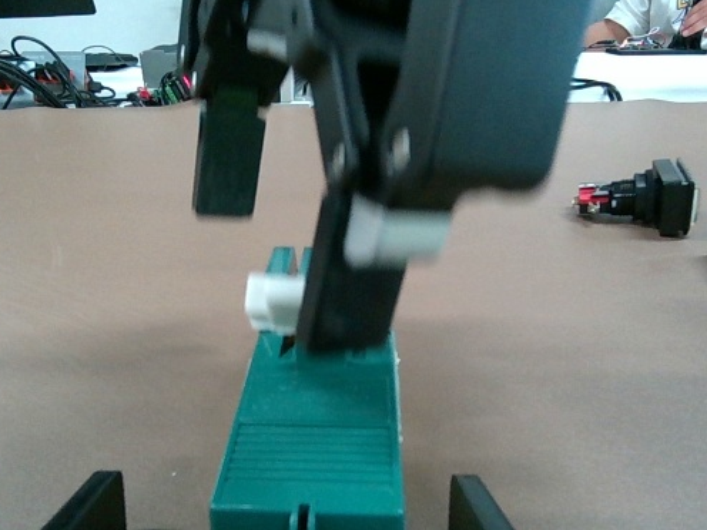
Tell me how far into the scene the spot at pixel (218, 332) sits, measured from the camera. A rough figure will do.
0.23 m

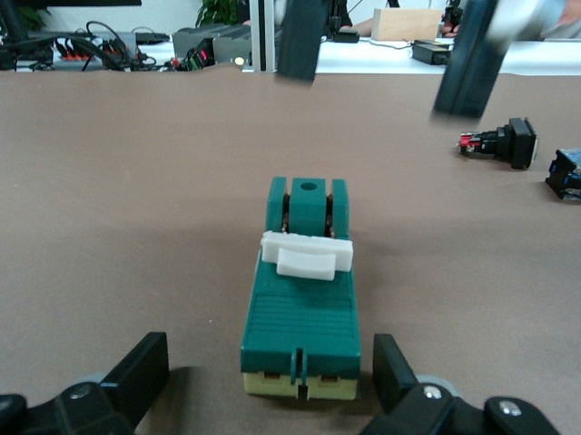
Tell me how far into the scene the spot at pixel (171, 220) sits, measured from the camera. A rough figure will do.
0.24 m

